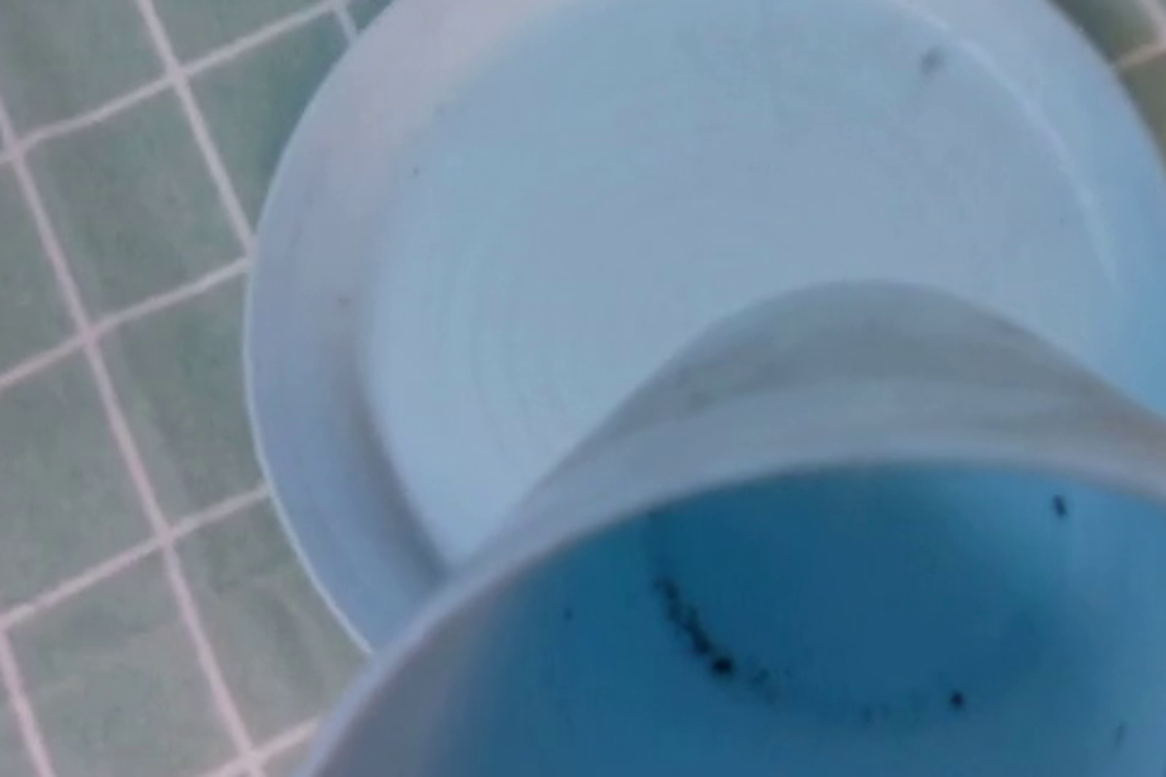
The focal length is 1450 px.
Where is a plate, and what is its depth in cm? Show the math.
Pixel: (585, 179)
Opposite edges: (246, 333), (1127, 98)
Apparent size = √((1127 - 246)² + (333 - 98)²) = 912 px
True size ≈ 20.3 cm
Depth = focal length × true size / apparent size = 1450 × 20.3 / 912 = 32.3 cm
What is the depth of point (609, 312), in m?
0.330
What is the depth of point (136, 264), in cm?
34.5
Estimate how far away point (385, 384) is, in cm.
32.9
